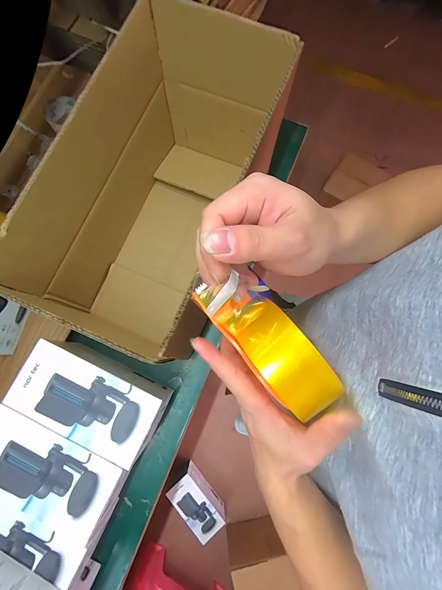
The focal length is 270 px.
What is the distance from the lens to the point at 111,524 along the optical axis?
20.10 inches

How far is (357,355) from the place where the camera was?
0.259 metres

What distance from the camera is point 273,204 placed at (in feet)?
0.607

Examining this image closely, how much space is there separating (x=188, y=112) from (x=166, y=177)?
0.457ft

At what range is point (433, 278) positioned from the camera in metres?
0.211

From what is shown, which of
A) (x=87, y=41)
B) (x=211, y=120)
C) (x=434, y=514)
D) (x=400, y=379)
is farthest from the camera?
(x=87, y=41)

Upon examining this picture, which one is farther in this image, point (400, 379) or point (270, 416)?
point (270, 416)

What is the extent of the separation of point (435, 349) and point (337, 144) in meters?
1.882

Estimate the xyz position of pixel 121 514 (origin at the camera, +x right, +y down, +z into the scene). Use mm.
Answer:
(-199, 434, 514)

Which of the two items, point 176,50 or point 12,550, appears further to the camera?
point 176,50

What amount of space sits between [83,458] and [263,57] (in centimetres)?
68.3

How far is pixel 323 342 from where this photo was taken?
29.5 centimetres

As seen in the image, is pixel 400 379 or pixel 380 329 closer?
pixel 400 379

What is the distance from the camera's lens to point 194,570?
1.137m

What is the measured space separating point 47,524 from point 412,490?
0.487 metres

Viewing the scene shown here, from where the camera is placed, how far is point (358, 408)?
22.6cm

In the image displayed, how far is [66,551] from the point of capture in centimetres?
37.7

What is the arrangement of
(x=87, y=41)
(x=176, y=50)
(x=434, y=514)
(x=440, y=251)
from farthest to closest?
(x=87, y=41), (x=176, y=50), (x=440, y=251), (x=434, y=514)

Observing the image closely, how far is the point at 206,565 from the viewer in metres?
1.168

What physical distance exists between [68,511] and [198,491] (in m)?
0.826

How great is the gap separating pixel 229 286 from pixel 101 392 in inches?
13.77

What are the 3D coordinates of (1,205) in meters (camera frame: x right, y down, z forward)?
(-0.509, -0.205, 0.616)

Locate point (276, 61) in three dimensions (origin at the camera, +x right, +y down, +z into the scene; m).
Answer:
(0.085, -0.361, 0.436)
